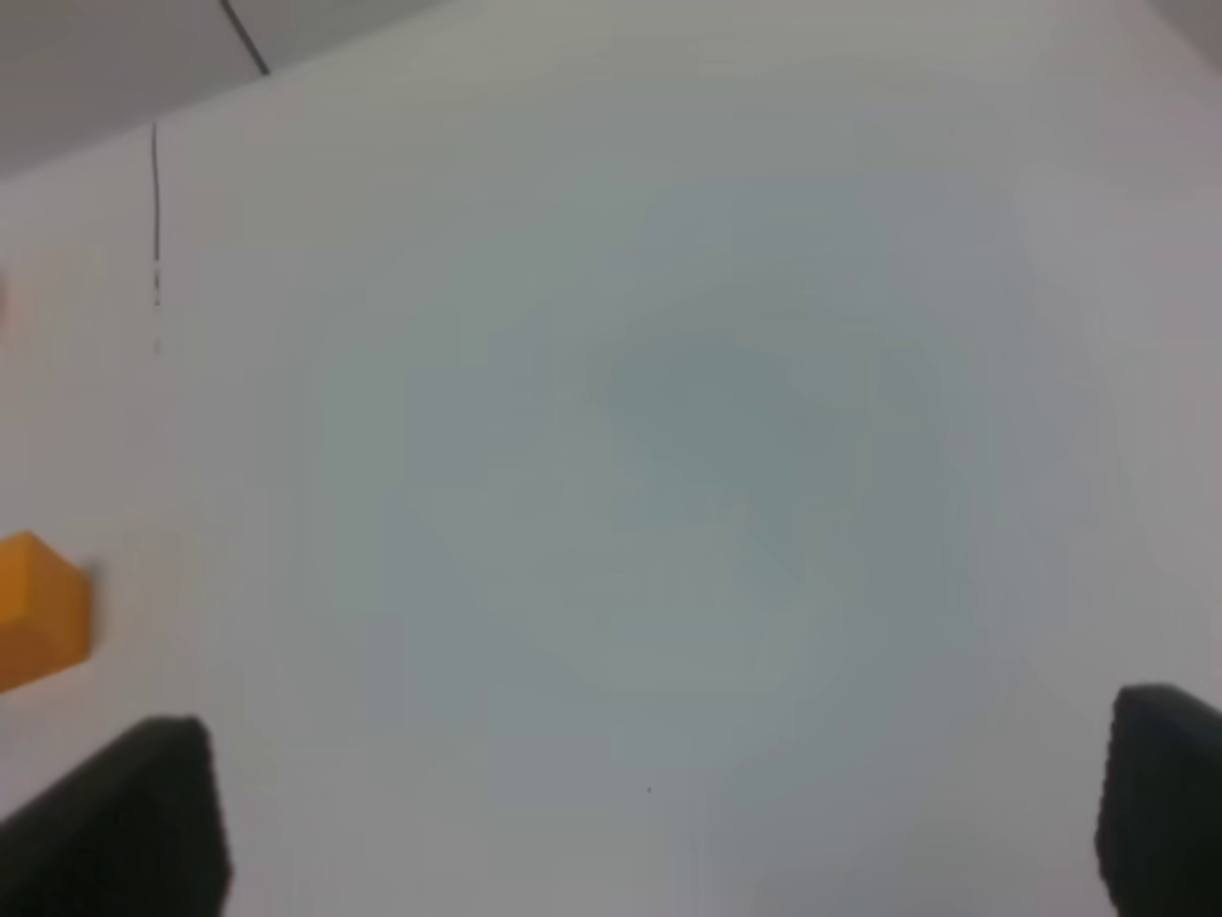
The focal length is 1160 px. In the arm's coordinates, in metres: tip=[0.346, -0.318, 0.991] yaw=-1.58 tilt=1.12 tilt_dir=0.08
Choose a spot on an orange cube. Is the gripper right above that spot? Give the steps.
Orange cube: pixel (44, 591)
Where the gripper would land: below the image
Gap right in the image ≈ -0.215 m
Gap up in the image ≈ 0.166 m
Image right, in the arm's axes = (cos(yaw), sin(yaw)) = (cos(-1.58), sin(-1.58)) = (-0.009, -1.000)
Image up, in the arm's axes = (-sin(yaw), cos(yaw)) = (1.000, -0.009)
Move = gap right · image right + gap up · image up = -0.215 · (-0.009, -1.000) + 0.166 · (1.000, -0.009) = (0.168, 0.214) m
New position = tip + move = (0.346, -0.318) + (0.168, 0.214) = (0.514, -0.104) m
Length of the move = √(0.168² + 0.214²) = 0.272 m
Lined up (within 0.02 m)? 0.272 ≥ 0.02, so no
